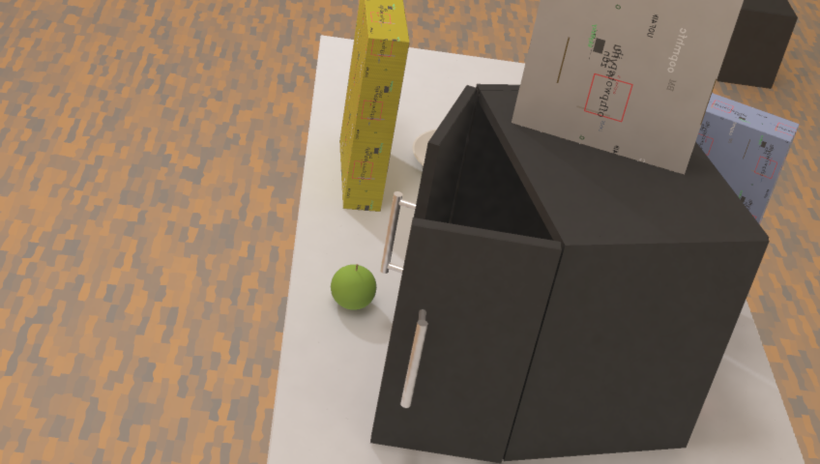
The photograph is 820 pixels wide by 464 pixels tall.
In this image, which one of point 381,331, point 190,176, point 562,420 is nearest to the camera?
point 562,420

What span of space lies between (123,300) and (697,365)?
1.835 m

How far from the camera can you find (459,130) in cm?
147.8

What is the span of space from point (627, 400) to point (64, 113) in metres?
2.541

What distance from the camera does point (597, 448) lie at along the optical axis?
1.468 metres

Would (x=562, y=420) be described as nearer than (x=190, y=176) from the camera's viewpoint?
Yes

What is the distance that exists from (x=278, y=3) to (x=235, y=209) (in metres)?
1.289

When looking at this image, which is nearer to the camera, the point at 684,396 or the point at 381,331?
the point at 684,396

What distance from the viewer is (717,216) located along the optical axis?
53.18 inches

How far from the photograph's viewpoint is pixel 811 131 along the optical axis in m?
4.201

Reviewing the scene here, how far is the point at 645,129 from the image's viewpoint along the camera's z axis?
1396 millimetres

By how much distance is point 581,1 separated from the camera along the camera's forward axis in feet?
4.397

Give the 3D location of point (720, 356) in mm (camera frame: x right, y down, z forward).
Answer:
(360, 144, 1421)

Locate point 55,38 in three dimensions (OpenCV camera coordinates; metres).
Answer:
(-1.131, -0.619, 3.918)

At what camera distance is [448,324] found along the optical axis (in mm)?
1319

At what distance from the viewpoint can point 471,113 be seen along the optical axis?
4.995 feet

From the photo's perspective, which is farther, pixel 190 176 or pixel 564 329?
pixel 190 176

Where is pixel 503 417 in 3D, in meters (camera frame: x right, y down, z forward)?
(0.106, 0.210, 1.392)

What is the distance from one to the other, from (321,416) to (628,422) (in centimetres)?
36.3

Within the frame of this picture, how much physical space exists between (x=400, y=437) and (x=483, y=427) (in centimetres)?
9.8

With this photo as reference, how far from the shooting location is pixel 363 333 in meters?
1.590

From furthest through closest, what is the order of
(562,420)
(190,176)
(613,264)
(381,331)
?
(190,176) → (381,331) → (562,420) → (613,264)

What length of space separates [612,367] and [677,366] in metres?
0.083
